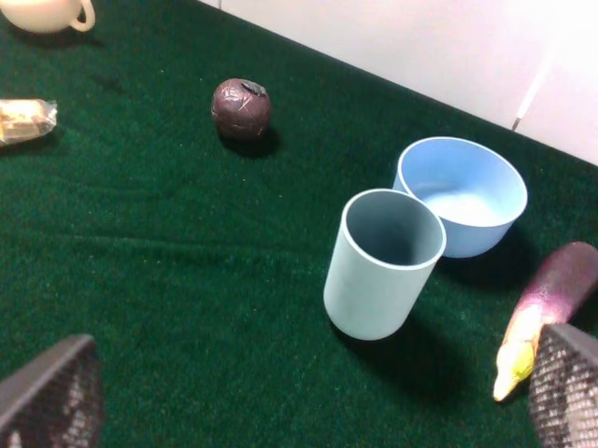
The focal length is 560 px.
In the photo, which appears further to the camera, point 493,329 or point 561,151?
point 561,151

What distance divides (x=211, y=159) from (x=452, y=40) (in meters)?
0.301

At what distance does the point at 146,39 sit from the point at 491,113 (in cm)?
41.8

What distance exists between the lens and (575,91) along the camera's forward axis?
0.594m

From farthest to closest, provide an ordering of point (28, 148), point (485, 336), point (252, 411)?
point (28, 148)
point (485, 336)
point (252, 411)

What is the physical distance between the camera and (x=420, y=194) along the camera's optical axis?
542mm

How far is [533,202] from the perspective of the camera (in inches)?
22.17

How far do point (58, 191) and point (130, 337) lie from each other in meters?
0.166

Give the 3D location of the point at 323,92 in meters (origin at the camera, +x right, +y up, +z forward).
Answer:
(0.032, 0.156, 0.653)

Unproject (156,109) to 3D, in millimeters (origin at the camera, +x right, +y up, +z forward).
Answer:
(-147, 124, 594)

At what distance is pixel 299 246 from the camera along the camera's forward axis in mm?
489

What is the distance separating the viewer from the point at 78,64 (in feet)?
2.075

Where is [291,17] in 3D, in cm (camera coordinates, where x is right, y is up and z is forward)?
(-0.6, 26.5, 71.1)

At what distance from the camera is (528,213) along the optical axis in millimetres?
550

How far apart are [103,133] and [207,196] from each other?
13.3 centimetres

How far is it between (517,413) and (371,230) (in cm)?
16.5

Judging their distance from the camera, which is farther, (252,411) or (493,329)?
(493,329)

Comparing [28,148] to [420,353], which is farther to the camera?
[28,148]

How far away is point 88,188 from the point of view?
1.657 ft

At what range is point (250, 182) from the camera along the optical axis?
21.06 inches

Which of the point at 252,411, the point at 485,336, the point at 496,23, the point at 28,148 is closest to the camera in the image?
the point at 252,411

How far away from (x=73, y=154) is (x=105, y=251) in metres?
0.126

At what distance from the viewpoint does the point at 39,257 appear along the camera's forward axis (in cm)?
44.8
